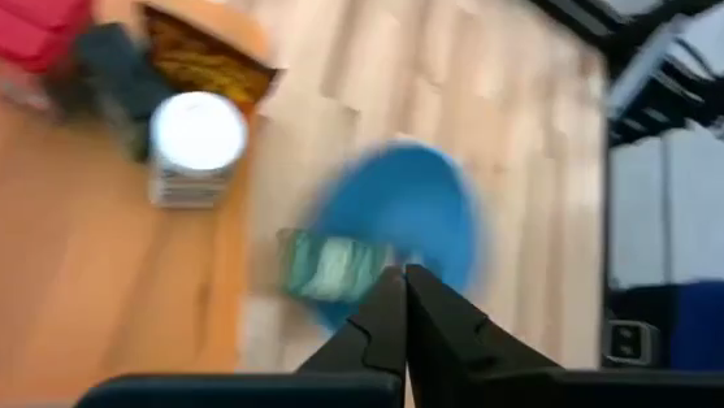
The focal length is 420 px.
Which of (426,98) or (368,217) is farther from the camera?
(426,98)

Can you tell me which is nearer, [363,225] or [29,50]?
[29,50]

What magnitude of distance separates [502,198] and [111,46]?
391 mm

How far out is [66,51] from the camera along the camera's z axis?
0.233 metres

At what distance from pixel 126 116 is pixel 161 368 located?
16.9 cm

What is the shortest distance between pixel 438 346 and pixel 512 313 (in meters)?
0.411

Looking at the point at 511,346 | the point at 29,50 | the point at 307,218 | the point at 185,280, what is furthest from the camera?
the point at 307,218

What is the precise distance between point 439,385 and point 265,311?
27.5 cm

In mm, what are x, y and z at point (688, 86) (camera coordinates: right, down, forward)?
(548, -198, 701)

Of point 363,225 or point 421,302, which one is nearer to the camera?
point 421,302

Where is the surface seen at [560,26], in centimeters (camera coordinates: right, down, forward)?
(28.7, -25.6, 60.6)

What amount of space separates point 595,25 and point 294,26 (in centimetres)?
48.5

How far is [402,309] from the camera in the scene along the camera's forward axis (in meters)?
0.079

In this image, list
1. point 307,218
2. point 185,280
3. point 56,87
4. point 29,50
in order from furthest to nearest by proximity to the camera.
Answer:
point 307,218
point 185,280
point 56,87
point 29,50

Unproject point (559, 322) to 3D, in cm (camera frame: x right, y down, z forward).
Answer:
(22.4, 13.5, 47.3)

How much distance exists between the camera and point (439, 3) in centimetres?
49.6

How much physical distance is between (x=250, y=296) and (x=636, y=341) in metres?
0.421

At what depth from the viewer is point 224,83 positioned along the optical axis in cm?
25.8

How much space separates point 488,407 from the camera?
51 mm

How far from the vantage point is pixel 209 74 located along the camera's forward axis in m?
0.253

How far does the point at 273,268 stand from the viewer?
1.103 feet

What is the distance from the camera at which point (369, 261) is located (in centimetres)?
30.2

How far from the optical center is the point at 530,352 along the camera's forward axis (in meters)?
0.063
